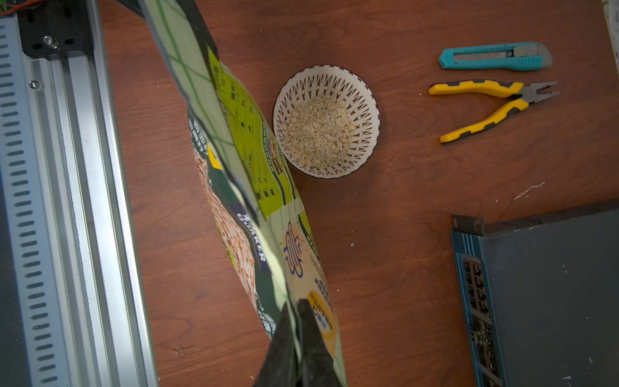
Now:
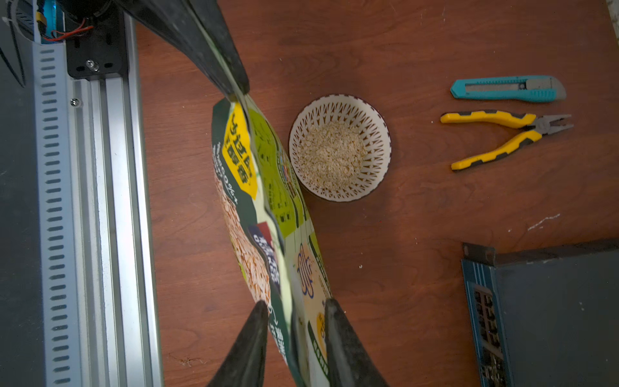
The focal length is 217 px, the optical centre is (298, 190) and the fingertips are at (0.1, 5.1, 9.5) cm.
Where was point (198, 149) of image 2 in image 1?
[177, 131]
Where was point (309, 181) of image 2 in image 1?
[296, 159]
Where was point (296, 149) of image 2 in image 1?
[281, 126]
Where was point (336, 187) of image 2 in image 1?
[325, 165]
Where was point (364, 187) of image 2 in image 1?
[353, 163]
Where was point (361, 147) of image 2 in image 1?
[349, 122]
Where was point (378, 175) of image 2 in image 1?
[366, 150]
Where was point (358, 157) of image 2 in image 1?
[346, 132]
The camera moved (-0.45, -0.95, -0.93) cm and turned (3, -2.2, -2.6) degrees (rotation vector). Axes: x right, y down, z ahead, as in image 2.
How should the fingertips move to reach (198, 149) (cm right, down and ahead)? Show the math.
Match in image 1: (177, 131)
Lens distortion: small, but non-square pixels can throw off triangulation
Depth by eye ≈ 28.8 cm
Right of the camera ≈ -13.2 cm
Down from the camera ≈ -5.1 cm
Offset = (right, down, depth) - fingertips = (-13.2, -5.1, 28.8) - (0.1, 5.1, 9.5) = (-13.3, -10.2, 19.3) cm
Would closing now pinch that exact spot? no
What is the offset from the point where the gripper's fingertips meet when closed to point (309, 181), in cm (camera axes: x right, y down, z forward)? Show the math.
Match in image 1: (296, 159)
Lens distortion: small, but non-square pixels can throw off triangulation
Depth by eye ≈ 25.9 cm
Right of the camera = (x - centre x) × depth / focal length = (309 - 298) × 25.9 / 217 = 1.3 cm
Down from the camera = (y - centre y) × depth / focal length = (181 - 190) × 25.9 / 217 = -1.1 cm
Offset = (right, down, depth) - fingertips = (1.3, -1.1, 25.9) - (0.1, 5.1, 9.5) = (1.2, -6.2, 16.4) cm
Would closing now pinch that exact spot? no
